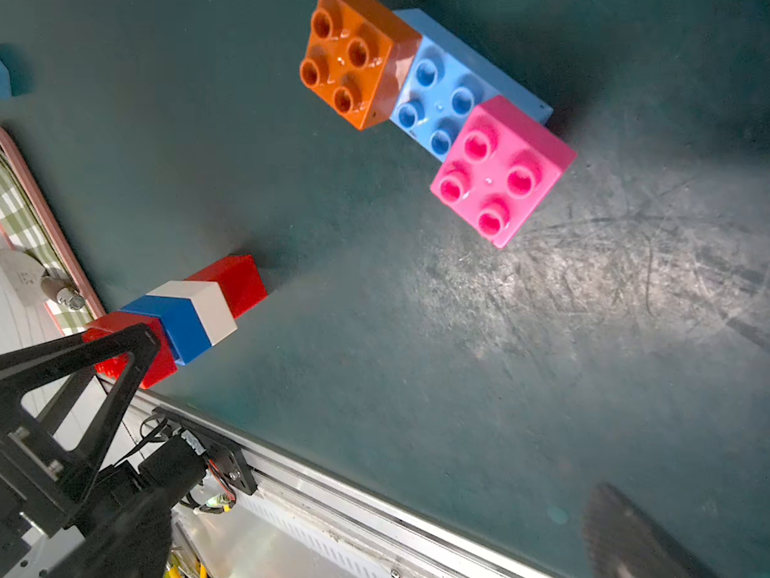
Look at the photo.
Query: What depth does the camera see the red lego brick located at (237, 276) at?
Result: 28.8 cm
Query: If I drew a straight line from the orange square brick located at (364, 44) to the pink brick located at (507, 160), how long would it be?
Result: 5.7 cm
Query: In the real world, how wide is the orange square brick located at (364, 44)?
Result: 3.7 cm
